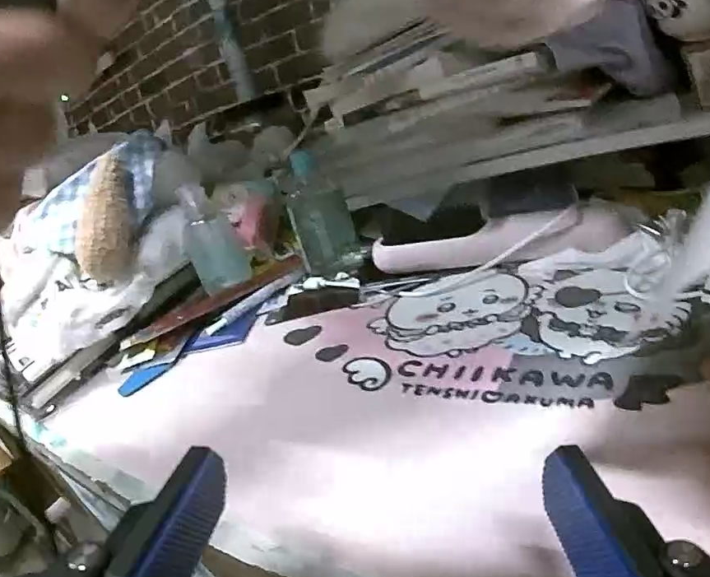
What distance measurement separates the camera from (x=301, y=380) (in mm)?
311

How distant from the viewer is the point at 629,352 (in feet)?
0.768

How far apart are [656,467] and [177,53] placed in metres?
1.094

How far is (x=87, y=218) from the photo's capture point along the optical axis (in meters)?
0.374

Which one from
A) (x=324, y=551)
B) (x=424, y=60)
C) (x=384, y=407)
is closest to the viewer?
(x=324, y=551)

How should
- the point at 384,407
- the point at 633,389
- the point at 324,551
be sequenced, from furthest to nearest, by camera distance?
the point at 384,407
the point at 633,389
the point at 324,551

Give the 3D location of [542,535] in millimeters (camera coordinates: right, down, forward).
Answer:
(69, 91, 161)

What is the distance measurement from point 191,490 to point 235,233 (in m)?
0.379

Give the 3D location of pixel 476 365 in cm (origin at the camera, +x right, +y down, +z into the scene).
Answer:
(6.7, 4.2, 27.0)

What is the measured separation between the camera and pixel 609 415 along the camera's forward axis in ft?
0.662

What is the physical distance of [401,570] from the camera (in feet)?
0.550

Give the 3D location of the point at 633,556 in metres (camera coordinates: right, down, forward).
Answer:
(0.048, 0.047, 0.069)

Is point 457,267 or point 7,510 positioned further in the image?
point 7,510

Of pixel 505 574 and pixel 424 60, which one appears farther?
pixel 424 60

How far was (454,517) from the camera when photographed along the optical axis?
0.599 ft

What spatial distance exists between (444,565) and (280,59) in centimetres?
86.6

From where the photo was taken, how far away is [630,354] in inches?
9.17

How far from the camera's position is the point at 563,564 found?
146 mm

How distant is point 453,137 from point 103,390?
0.365 m

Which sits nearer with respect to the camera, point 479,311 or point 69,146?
point 479,311

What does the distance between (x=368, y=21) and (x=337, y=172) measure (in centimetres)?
19.0

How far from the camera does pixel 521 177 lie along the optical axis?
41.8 centimetres

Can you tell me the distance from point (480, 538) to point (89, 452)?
0.895ft
